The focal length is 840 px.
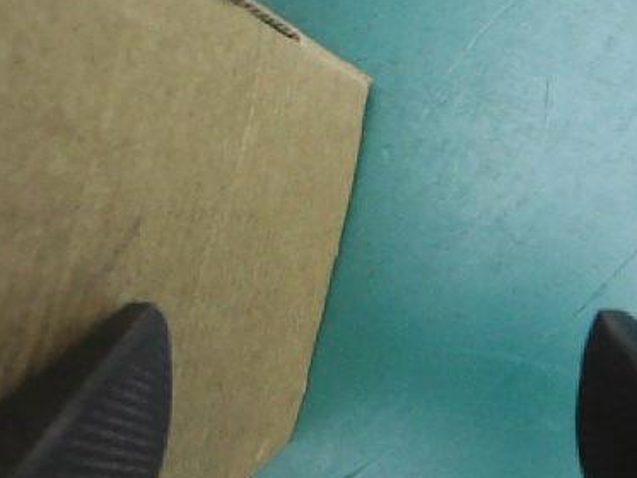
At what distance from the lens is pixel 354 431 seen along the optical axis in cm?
23.3

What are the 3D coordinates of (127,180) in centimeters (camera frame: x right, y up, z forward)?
(-2.7, 0.8, 12.0)

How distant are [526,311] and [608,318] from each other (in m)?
0.109

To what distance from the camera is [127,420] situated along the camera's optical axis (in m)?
0.108

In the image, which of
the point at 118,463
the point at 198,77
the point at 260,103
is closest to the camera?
the point at 118,463

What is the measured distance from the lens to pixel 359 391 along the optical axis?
0.764 ft

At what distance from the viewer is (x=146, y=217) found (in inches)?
5.03

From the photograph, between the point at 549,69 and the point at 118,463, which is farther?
the point at 549,69

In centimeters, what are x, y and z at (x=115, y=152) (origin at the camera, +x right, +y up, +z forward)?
(-2.7, 1.2, 11.5)

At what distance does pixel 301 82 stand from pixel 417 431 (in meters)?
0.103

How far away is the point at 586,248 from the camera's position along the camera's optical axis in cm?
22.0

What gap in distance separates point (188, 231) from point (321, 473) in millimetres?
114

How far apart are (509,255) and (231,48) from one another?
113mm

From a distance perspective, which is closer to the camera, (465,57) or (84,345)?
(84,345)

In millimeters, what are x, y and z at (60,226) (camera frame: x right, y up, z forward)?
(-32, 2, 109)

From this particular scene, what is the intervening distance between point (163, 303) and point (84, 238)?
2.9cm

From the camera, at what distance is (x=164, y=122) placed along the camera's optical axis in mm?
125

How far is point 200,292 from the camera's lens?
15.4 centimetres

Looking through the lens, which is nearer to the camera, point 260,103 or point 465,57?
point 260,103

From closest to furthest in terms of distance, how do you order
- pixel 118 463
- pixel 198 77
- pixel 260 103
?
pixel 118 463, pixel 198 77, pixel 260 103

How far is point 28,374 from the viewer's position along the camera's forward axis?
0.112 metres

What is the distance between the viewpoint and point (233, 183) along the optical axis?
0.507ft

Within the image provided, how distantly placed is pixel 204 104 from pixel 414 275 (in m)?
0.109
